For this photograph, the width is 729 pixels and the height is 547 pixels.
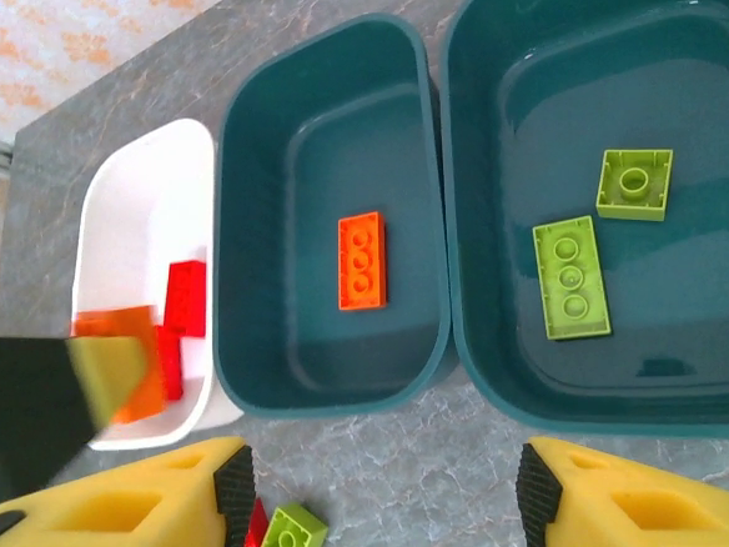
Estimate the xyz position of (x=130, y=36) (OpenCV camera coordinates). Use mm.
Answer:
(-260, -263, 550)

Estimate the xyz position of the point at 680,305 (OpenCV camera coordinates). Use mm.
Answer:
(161, 16, 240)

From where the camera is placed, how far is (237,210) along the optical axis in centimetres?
35.4

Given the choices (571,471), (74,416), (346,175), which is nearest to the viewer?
(571,471)

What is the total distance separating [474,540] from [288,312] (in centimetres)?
19.5

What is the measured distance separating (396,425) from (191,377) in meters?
0.194

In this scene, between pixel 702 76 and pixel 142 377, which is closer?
pixel 142 377

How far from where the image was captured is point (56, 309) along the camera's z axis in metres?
0.551

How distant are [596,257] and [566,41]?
0.456ft

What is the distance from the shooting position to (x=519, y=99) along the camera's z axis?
0.306 m

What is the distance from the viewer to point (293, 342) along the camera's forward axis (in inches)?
14.20

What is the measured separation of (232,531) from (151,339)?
14.9 cm

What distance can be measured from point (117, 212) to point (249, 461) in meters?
0.419

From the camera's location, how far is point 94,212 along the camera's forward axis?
43.6cm

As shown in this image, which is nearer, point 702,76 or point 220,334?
point 702,76

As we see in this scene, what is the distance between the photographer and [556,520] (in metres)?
0.074

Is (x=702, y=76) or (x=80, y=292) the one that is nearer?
(x=702, y=76)

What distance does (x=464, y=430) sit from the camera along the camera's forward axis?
288 millimetres

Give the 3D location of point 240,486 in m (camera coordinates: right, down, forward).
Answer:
(-0.022, 0.038, 0.087)

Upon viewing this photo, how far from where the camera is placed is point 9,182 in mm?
743

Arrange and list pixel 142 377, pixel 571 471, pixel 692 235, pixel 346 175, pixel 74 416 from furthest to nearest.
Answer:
pixel 346 175, pixel 692 235, pixel 142 377, pixel 74 416, pixel 571 471

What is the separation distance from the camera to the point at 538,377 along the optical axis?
26.7 centimetres

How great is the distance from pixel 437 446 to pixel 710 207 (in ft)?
0.654
